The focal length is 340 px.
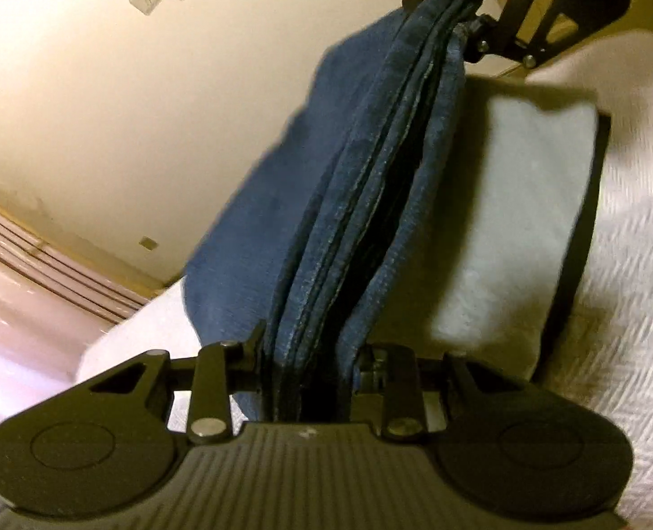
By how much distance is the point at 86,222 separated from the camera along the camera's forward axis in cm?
152.7

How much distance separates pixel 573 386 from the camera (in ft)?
0.445

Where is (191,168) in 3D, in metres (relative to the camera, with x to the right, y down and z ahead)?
(-0.596, -0.429, 1.360)

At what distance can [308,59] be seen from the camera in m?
1.017

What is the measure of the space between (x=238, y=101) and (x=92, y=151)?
0.759m

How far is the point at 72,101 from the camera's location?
1002mm

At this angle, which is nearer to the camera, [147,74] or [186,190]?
[147,74]

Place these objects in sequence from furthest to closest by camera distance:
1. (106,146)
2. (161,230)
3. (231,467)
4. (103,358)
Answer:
(161,230), (106,146), (103,358), (231,467)

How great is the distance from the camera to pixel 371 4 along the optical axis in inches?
33.73

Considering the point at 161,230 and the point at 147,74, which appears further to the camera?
the point at 161,230

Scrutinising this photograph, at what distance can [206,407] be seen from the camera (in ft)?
0.228

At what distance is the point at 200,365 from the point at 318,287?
1.71 inches

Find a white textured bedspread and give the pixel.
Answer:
(631, 280)

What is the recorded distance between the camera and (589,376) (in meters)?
0.131

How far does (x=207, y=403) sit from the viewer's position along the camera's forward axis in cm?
7.1

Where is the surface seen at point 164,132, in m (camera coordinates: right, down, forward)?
(-0.671, -0.556, 1.196)

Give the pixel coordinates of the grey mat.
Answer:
(518, 217)

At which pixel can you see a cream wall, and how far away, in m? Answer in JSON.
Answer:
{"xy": [114, 101], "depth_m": 1.048}

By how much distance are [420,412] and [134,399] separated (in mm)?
67

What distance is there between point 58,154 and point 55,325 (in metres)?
0.833
